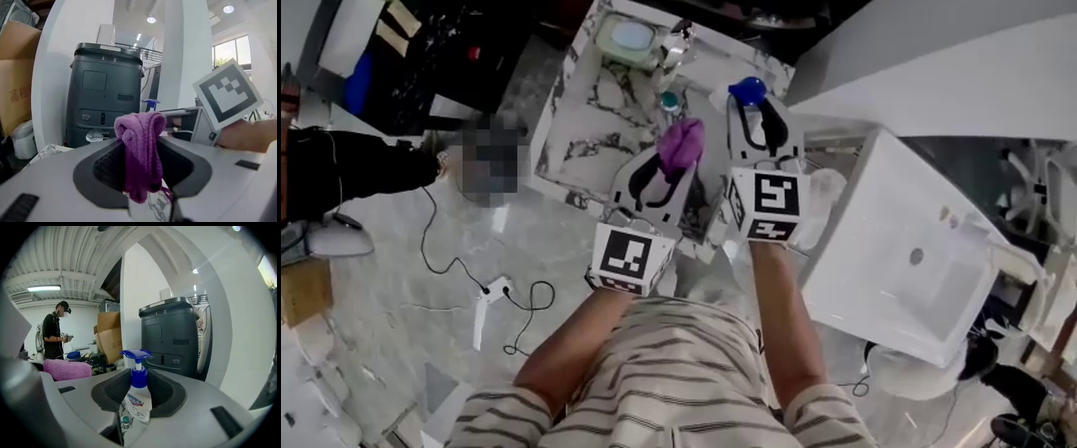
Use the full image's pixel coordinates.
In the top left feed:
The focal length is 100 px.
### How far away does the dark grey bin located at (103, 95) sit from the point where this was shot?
Approximately 60.6 cm

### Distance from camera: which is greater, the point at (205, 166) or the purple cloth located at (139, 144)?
The purple cloth located at (139, 144)

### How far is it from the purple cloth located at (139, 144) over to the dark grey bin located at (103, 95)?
Approximately 57.7 cm

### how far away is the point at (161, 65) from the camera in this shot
Approximately 58.4 cm

